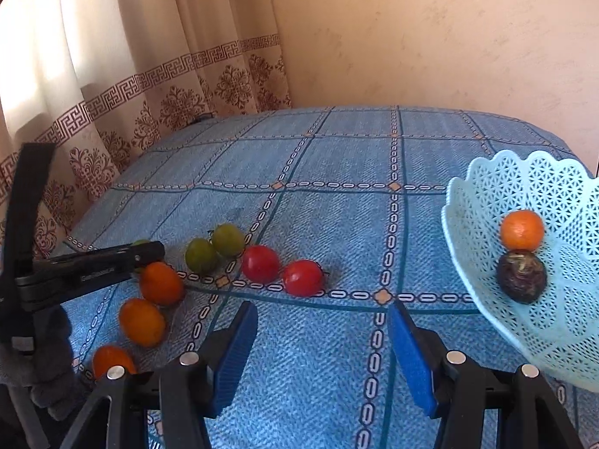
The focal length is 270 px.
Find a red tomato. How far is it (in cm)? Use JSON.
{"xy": [302, 277], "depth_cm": 17.7}
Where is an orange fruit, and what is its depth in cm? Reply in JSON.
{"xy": [141, 322], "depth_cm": 15.7}
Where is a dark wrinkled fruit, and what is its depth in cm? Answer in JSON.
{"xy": [521, 273], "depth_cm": 13.8}
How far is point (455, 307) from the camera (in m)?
0.16
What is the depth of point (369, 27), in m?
0.75
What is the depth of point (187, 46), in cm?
46.2
